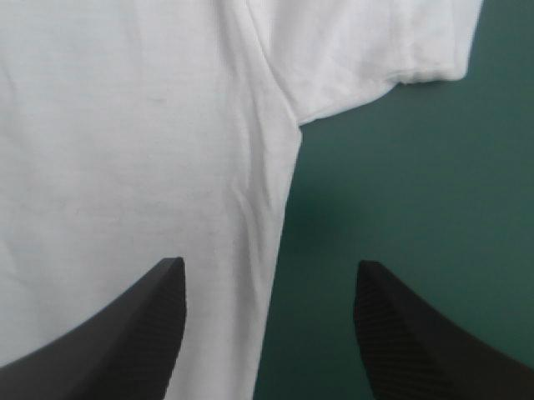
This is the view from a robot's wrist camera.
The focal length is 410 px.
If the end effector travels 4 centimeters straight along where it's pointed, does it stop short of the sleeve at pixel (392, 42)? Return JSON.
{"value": true}
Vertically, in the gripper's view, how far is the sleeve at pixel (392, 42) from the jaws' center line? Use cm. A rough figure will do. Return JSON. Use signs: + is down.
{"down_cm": -7}
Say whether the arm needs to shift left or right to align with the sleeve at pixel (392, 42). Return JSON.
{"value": "right"}
